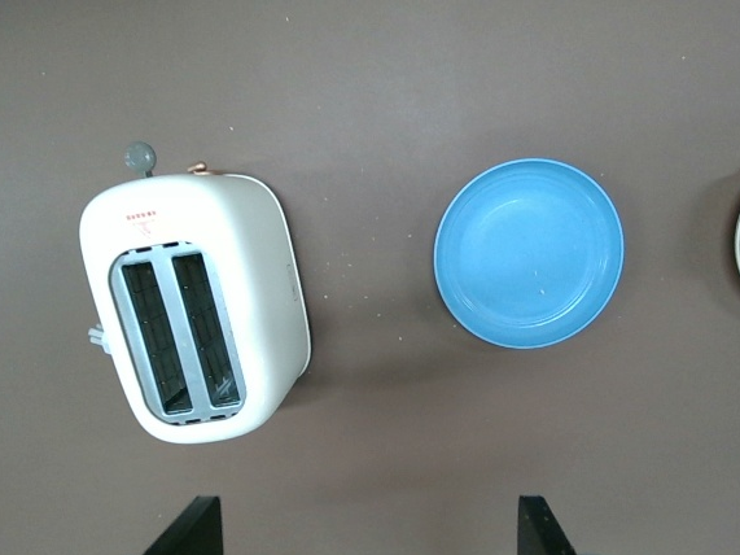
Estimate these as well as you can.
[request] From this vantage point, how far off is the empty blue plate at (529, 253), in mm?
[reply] 542 millimeters
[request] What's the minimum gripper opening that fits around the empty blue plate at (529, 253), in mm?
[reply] 200 millimeters
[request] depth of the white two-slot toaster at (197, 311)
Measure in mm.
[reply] 430 millimeters
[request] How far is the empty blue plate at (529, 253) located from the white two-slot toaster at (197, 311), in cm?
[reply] 33.8 centimeters
